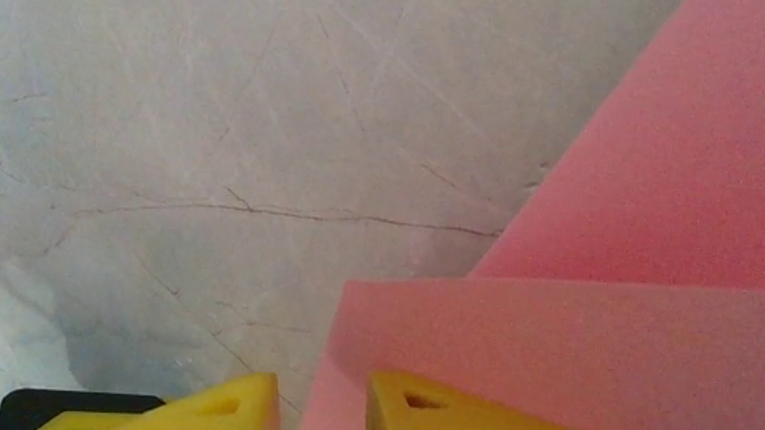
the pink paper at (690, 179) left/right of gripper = right
